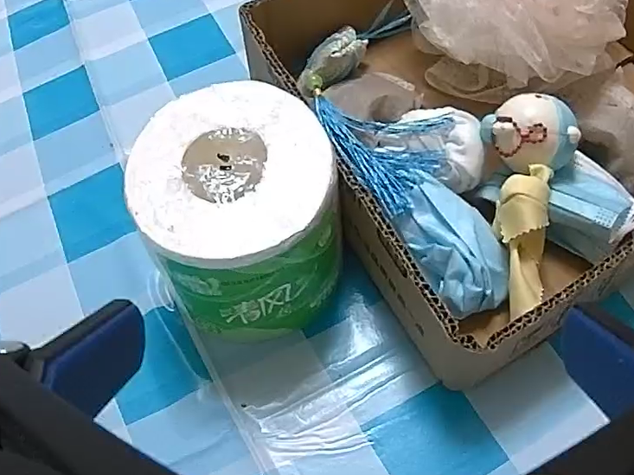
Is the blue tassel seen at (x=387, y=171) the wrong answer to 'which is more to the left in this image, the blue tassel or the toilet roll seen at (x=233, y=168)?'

yes

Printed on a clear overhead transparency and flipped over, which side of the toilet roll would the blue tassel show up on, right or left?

left

